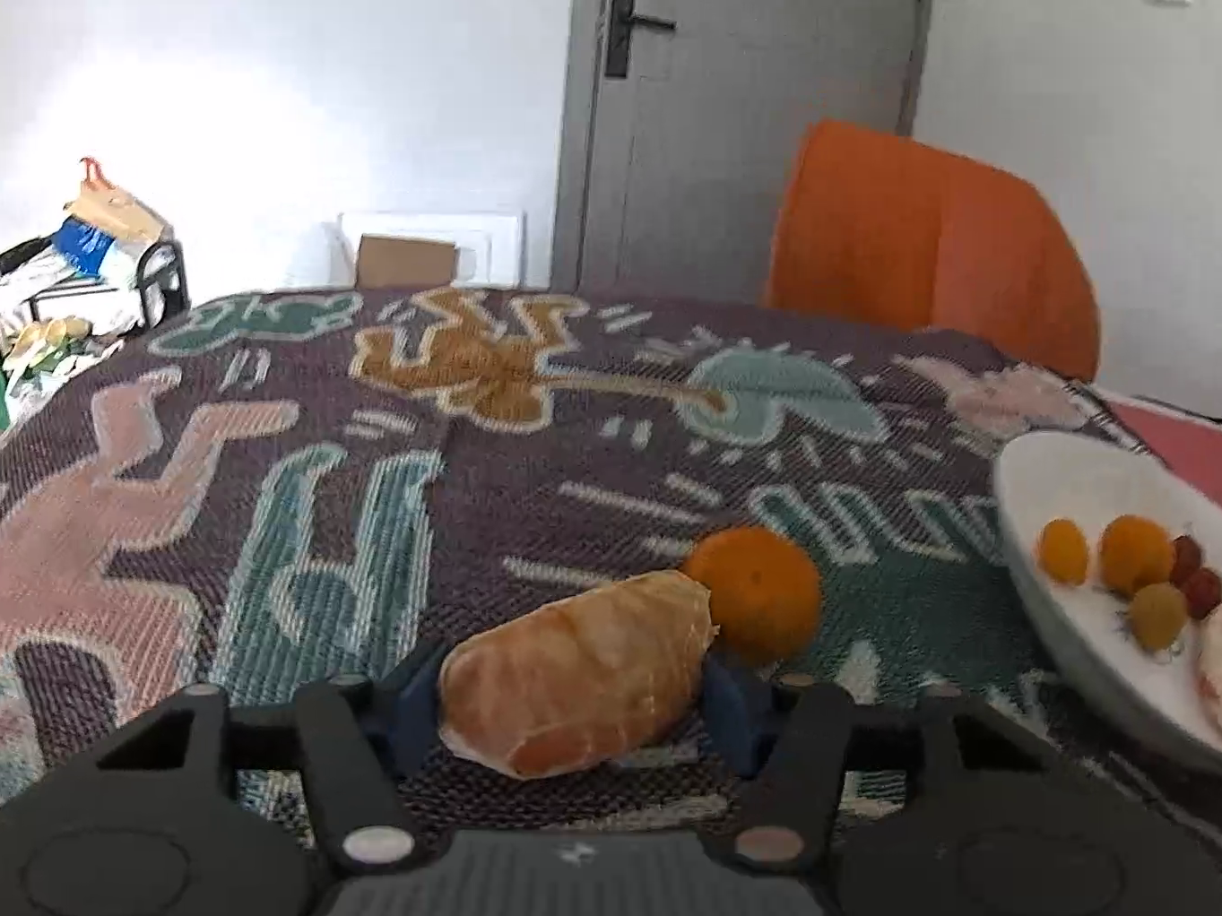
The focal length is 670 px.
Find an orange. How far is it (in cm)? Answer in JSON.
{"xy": [764, 582], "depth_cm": 17.9}
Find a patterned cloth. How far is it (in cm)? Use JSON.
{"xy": [291, 488], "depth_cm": 23.9}
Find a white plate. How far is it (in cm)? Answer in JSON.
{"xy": [1048, 477], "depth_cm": 24.7}
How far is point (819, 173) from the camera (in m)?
0.61
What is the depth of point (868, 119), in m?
1.38
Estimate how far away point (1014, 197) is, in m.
0.64
